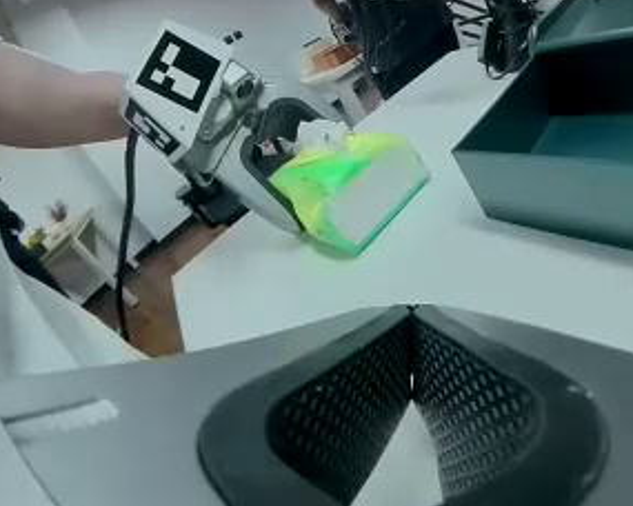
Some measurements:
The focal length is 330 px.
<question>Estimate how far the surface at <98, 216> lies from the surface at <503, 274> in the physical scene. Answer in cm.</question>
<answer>404.5cm</answer>
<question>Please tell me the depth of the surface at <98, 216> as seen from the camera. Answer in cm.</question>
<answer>343.2cm</answer>
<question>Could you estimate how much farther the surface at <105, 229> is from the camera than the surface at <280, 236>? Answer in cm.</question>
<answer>313.8cm</answer>
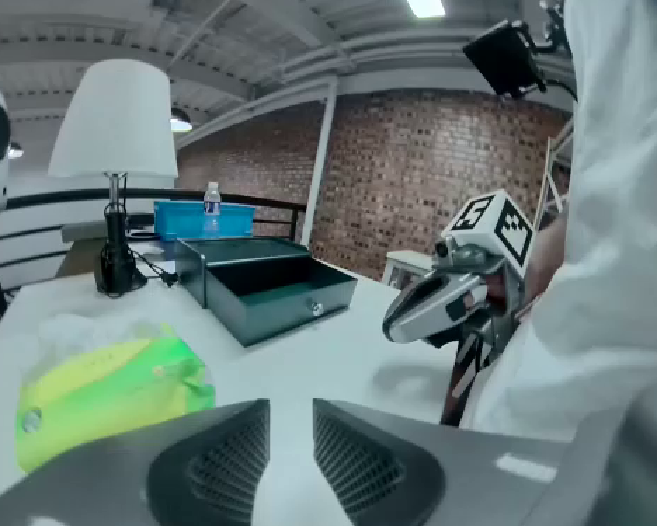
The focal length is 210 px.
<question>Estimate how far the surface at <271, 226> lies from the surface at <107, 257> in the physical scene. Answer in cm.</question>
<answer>271.6cm</answer>
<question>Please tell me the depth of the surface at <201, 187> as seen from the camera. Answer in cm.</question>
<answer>424.9cm</answer>
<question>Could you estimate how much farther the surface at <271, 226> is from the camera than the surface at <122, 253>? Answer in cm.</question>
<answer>261.5cm</answer>
